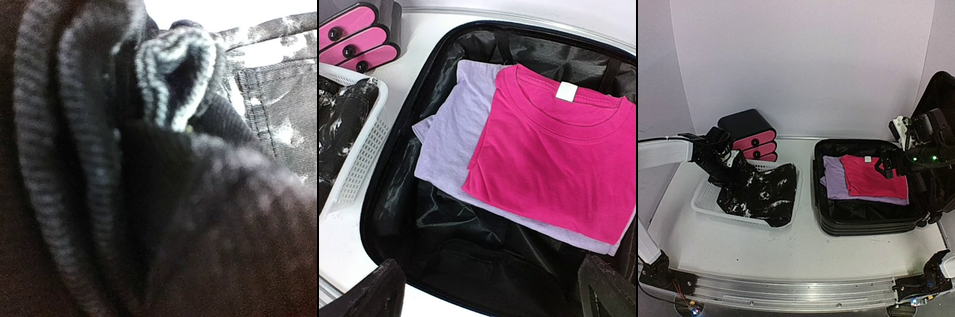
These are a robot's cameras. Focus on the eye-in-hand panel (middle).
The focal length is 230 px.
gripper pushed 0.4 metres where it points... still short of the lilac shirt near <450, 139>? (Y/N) N.
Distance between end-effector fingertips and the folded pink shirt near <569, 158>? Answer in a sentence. The distance from the fingertips to the folded pink shirt near <569, 158> is 0.213 metres.
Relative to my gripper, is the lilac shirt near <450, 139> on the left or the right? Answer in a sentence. To bring the tool in line with the lilac shirt near <450, 139>, nudge it left.
